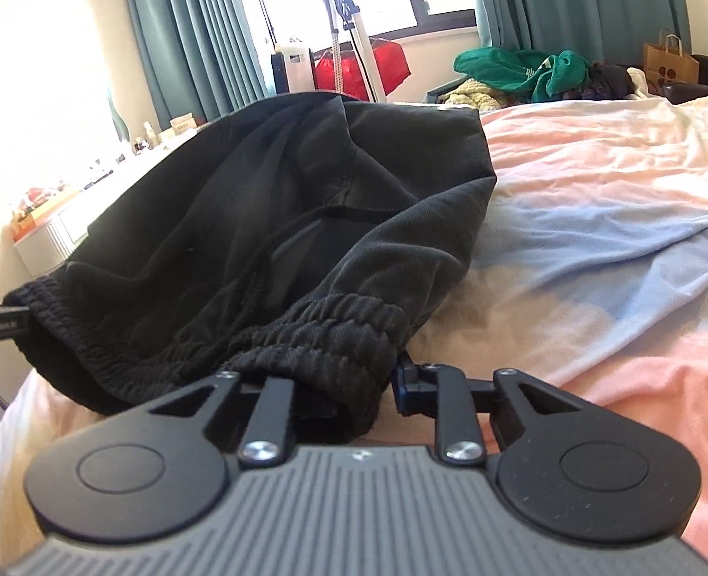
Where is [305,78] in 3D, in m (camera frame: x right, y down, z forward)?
(-0.179, -0.736, 1.062)

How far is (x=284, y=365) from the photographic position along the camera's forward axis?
0.101m

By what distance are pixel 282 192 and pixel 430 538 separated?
249 mm

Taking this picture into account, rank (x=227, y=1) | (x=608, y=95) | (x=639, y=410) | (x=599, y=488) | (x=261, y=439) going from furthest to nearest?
(x=227, y=1) → (x=608, y=95) → (x=639, y=410) → (x=261, y=439) → (x=599, y=488)

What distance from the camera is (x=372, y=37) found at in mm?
1438

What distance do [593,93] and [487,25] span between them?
2.041 feet

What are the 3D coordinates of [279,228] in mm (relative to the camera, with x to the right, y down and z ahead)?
(-54, -42, 244)

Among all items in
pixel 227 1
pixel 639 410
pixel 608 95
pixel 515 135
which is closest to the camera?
pixel 639 410

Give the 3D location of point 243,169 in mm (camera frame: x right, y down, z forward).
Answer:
(-88, -93, 255)

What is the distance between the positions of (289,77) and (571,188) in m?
0.923

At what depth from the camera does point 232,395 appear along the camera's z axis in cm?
8.3

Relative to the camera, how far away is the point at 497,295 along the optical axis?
0.218 meters

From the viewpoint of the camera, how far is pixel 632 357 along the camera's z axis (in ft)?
0.481

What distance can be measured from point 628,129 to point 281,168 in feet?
1.677

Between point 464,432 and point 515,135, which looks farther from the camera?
point 515,135

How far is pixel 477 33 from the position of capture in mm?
1243

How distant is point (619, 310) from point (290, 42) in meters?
2.117

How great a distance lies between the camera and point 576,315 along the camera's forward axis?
185 mm

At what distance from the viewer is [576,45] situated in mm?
1064

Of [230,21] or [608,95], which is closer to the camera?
[608,95]

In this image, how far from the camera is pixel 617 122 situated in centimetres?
38.4

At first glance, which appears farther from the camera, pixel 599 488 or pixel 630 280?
pixel 630 280

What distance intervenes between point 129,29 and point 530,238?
252.9 cm
